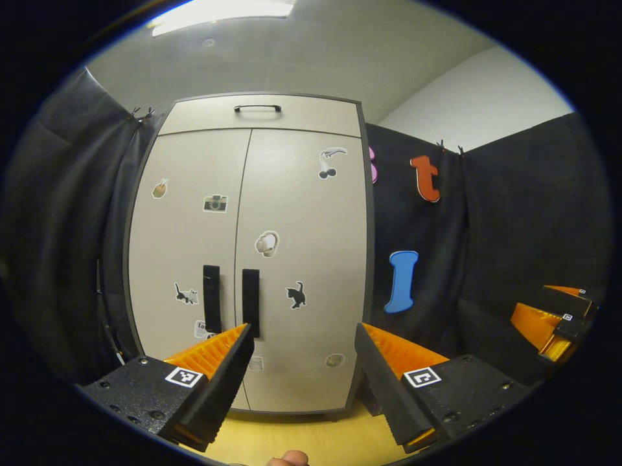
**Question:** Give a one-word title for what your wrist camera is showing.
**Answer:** Cabinet

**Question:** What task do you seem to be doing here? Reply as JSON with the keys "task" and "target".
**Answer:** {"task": "approaching, possibly to open the doors", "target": "two-door cupboard"}

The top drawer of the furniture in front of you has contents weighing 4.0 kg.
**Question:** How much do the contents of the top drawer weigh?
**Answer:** 4.0 kg

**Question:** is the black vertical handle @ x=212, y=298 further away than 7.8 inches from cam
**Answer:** yes

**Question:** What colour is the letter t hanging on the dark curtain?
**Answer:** Orange-red

